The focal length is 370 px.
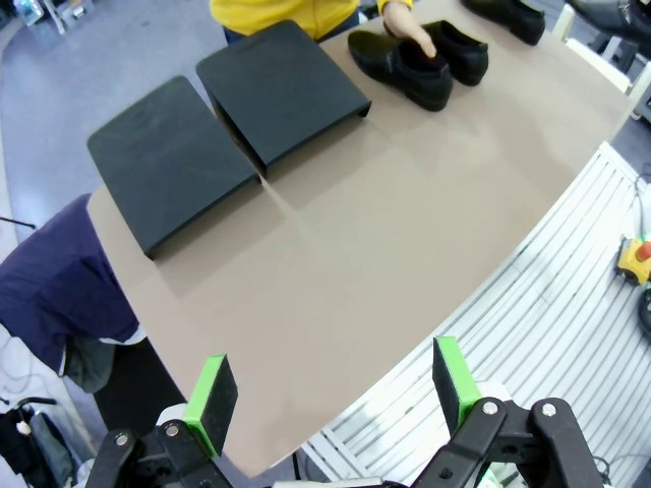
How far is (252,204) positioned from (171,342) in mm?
258

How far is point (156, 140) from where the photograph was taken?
0.542 meters

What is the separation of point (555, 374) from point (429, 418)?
271 millimetres

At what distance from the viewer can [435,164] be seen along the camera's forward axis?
620 millimetres

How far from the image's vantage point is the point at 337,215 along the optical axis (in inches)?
23.21

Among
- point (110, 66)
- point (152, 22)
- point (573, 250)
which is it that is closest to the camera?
point (573, 250)

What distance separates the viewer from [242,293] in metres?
0.547

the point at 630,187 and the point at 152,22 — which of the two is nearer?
the point at 630,187

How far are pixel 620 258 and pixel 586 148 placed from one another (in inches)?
10.18

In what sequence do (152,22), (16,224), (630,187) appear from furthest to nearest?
(152,22)
(16,224)
(630,187)

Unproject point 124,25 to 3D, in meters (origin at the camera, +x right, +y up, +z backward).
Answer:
(-1.813, 1.972, -2.465)

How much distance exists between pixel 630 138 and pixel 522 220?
212.0 centimetres

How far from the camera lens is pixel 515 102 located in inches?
26.56

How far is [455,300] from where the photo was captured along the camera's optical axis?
0.530 meters

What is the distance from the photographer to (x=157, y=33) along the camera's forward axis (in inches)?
92.38

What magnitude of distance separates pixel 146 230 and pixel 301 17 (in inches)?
22.83

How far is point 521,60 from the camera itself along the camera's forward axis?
0.727 meters

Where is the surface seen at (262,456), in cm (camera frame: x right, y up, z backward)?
(-9.5, -29.0, -45.8)

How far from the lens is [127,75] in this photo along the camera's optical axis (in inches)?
85.62

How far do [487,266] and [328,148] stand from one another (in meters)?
0.337

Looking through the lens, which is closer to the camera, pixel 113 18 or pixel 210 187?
pixel 210 187

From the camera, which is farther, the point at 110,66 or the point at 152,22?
the point at 152,22

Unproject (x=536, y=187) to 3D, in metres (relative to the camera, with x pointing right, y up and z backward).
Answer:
(0.374, 0.114, -0.596)
